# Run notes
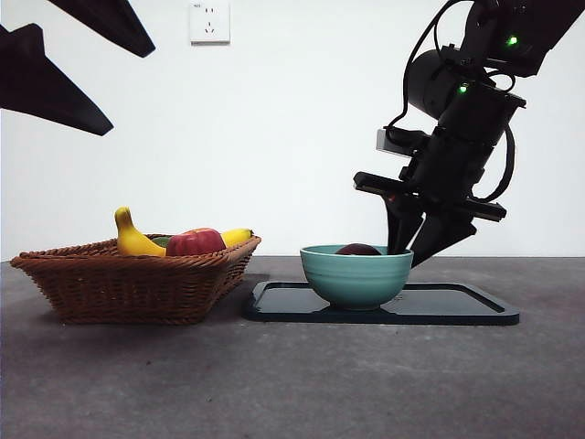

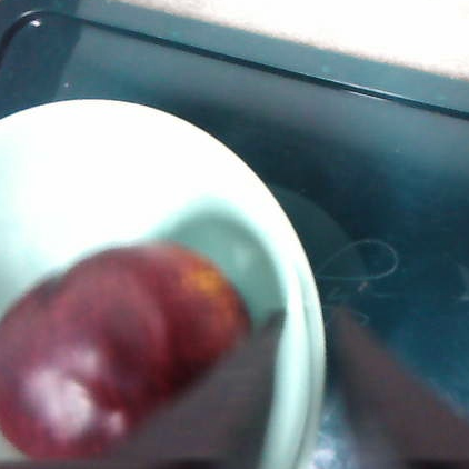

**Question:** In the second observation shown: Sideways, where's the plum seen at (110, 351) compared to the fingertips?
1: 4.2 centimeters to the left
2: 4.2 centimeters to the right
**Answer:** 1

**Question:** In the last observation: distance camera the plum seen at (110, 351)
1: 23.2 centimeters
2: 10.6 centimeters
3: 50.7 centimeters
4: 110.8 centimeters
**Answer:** 2

